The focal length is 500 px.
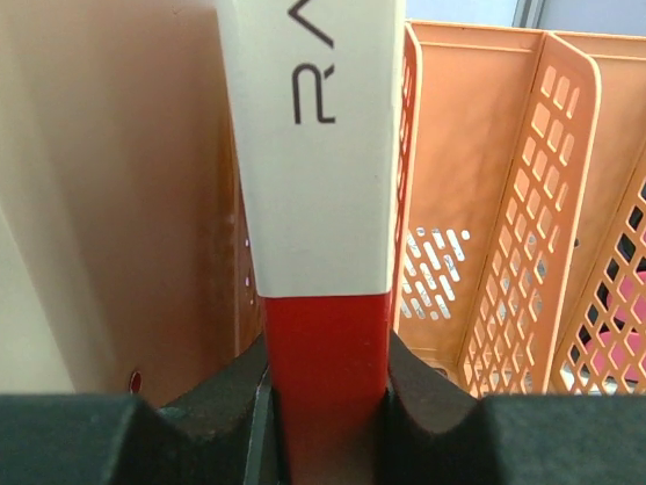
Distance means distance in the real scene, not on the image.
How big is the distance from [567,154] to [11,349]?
0.812 ft

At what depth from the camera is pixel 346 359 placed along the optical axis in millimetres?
84

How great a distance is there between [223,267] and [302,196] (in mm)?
178

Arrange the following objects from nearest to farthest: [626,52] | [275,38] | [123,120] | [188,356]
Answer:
1. [275,38]
2. [123,120]
3. [188,356]
4. [626,52]

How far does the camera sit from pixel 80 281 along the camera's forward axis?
0.116 metres

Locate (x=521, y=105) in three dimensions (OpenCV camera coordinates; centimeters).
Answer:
(12.0, -8.3, 29.8)

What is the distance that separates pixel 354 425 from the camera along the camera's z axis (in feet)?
0.302

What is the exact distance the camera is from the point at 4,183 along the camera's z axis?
0.090 metres

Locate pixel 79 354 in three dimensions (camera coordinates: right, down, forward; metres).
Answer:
(-0.057, 0.026, 0.117)

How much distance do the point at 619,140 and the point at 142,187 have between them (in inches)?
11.42

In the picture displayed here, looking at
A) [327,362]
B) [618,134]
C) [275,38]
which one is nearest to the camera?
[275,38]

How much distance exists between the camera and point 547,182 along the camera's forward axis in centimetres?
26.8

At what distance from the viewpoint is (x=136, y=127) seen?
0.470ft

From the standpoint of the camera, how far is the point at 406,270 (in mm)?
375

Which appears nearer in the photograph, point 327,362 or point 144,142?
point 327,362

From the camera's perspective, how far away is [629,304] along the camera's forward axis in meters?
0.313

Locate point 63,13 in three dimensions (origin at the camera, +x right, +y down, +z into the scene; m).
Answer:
(-0.054, -0.047, 0.105)

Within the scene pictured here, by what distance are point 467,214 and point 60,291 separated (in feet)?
0.933

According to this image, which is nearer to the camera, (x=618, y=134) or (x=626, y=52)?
(x=626, y=52)

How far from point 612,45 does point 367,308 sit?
0.925 ft

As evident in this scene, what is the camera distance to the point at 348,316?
0.261ft

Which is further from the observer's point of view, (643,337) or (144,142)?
(643,337)

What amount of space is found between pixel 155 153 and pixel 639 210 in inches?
11.89
